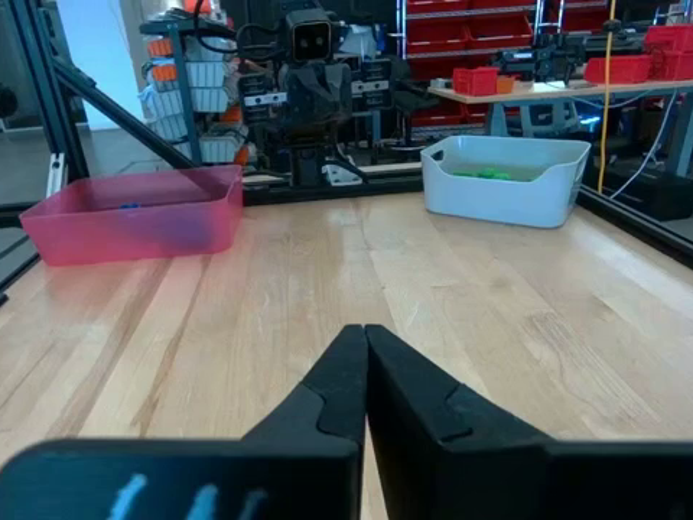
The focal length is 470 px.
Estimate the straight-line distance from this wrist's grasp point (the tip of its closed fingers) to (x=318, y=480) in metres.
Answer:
0.07

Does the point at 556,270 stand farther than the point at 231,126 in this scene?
No

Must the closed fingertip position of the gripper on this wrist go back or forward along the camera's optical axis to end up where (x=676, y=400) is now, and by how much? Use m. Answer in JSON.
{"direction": "forward", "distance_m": 0.200}

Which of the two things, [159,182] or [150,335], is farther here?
[159,182]

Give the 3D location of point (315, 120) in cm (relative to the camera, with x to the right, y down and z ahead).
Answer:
(-3.6, -15.8, 52.9)

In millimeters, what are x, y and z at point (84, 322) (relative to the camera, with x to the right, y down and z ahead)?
(-250, 60, 427)

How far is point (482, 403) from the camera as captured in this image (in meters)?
0.07

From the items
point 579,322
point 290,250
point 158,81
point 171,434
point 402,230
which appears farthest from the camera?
point 158,81

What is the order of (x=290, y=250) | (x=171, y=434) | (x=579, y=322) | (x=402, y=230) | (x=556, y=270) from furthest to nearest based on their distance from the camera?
1. (x=402, y=230)
2. (x=290, y=250)
3. (x=556, y=270)
4. (x=579, y=322)
5. (x=171, y=434)

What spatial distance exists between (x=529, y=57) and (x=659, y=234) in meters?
2.44

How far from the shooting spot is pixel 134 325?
419 millimetres

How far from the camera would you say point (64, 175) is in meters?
0.65

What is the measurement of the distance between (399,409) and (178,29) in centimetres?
266.6

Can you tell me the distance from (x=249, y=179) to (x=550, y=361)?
584 millimetres

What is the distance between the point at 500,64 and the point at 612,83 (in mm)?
568

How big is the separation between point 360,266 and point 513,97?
2184mm

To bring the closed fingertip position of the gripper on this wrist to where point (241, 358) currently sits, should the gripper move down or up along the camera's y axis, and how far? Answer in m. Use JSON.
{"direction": "down", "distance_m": 0.060}

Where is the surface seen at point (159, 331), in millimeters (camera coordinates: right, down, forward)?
(-168, 64, 407)

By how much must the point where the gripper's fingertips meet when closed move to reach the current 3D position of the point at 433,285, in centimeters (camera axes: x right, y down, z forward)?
(8.1, 0.6, 35.4)

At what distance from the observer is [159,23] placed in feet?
7.58

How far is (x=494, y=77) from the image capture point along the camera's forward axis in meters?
2.42

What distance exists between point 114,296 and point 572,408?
423 mm

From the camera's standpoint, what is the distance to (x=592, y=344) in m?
0.37

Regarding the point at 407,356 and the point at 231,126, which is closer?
the point at 407,356

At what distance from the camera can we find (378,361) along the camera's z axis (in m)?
0.09

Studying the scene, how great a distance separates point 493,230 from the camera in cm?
58.3

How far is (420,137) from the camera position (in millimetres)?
4096
